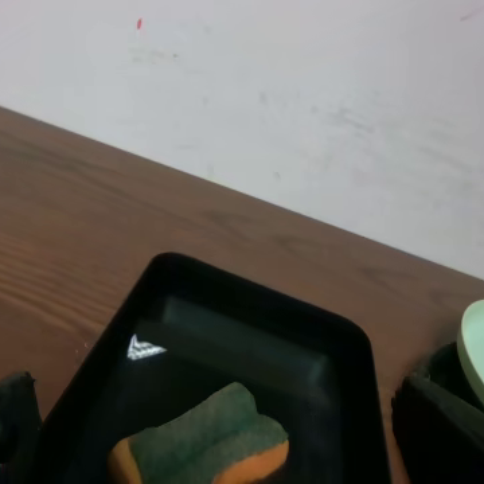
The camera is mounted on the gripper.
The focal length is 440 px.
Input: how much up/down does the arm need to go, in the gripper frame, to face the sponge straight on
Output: Roughly 5.3 in down.
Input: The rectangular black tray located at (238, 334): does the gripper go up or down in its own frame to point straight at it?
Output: The gripper should go down.
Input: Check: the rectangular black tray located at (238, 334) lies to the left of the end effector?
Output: no
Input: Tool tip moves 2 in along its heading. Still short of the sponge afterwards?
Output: yes
